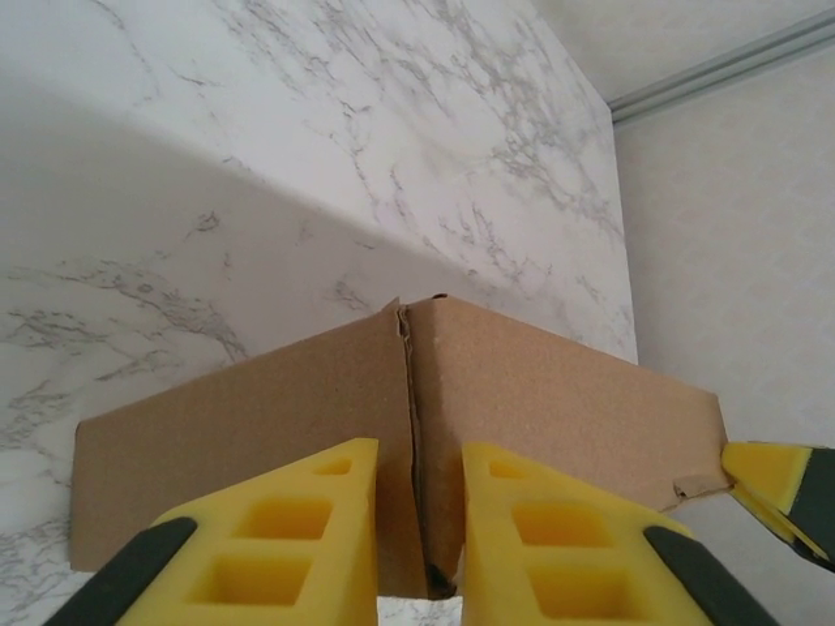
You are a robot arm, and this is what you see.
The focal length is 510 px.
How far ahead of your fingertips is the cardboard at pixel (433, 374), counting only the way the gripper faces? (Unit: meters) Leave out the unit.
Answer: 0.009
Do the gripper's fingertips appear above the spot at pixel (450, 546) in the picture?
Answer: yes
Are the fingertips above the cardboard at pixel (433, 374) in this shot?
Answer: no
